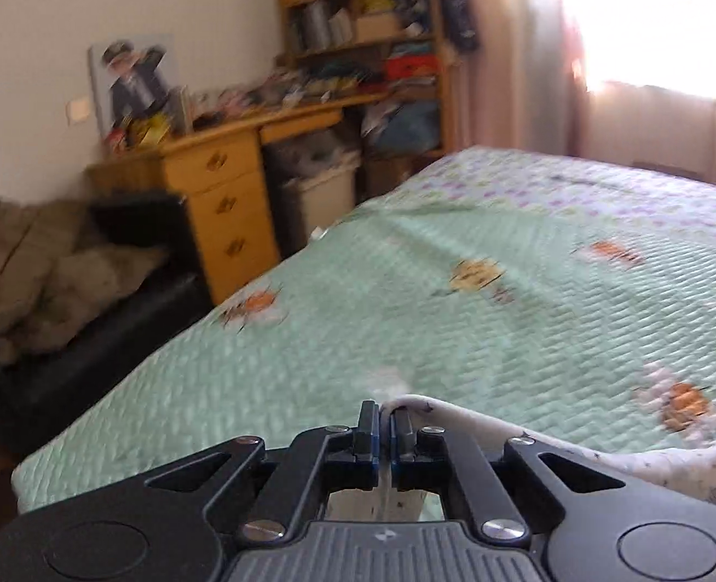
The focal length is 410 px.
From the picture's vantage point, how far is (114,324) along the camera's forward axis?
0.871m

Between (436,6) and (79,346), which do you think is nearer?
(79,346)

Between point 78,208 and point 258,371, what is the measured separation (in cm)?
114.1

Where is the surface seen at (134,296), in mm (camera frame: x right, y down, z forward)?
(-586, 7, 961)

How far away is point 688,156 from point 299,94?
221.3 centimetres

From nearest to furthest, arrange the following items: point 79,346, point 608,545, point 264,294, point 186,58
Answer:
point 608,545, point 264,294, point 79,346, point 186,58

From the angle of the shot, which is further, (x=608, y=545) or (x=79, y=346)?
(x=79, y=346)

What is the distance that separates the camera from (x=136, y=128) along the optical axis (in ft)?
4.490

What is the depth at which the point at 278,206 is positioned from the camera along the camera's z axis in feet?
5.405

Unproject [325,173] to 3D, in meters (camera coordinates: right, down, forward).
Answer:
(-0.170, -0.612, 2.071)

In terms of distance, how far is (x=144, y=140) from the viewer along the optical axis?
4.432ft

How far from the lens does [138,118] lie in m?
1.400

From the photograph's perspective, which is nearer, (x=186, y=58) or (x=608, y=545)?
(x=608, y=545)

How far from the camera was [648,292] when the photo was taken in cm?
51.4

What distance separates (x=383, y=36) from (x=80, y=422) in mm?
2195

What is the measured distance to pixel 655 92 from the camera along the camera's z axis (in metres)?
1.654

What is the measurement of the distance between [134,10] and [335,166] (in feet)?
4.390

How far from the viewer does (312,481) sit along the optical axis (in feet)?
0.252

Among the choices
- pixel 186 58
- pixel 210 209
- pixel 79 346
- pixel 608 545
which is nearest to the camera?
pixel 608 545

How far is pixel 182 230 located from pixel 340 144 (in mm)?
1356

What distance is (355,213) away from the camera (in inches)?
35.16

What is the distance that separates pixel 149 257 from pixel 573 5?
2.365 m

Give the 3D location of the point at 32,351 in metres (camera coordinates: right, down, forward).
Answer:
(-0.774, 0.126, 0.733)
